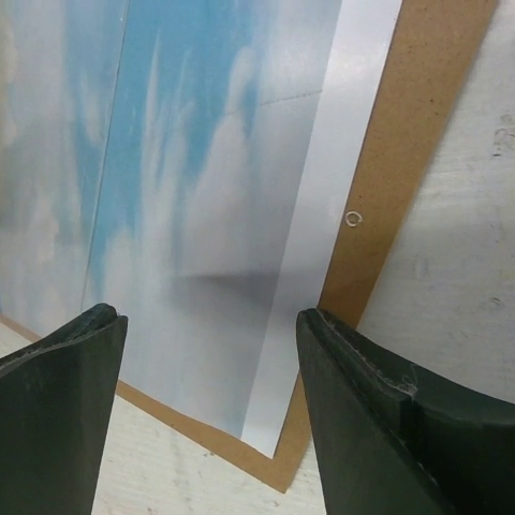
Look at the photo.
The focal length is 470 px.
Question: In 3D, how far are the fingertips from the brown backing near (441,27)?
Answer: roughly 0.100 metres

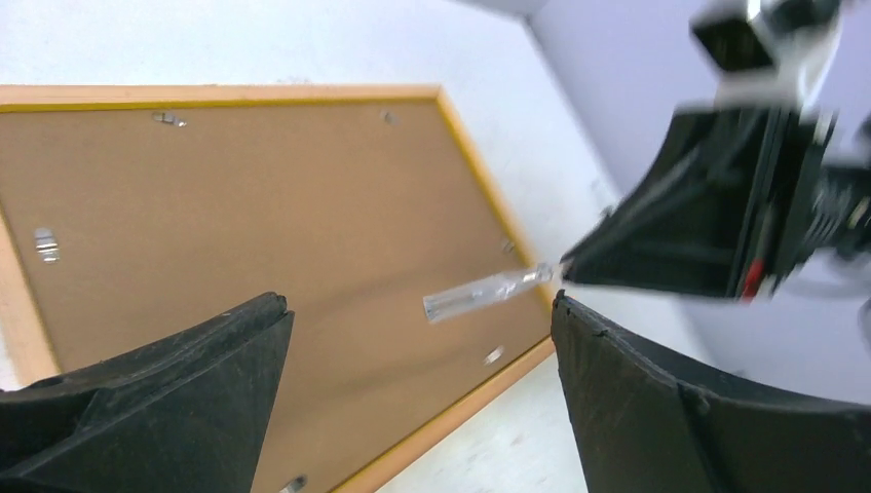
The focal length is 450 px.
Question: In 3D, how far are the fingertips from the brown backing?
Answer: roughly 0.261 metres

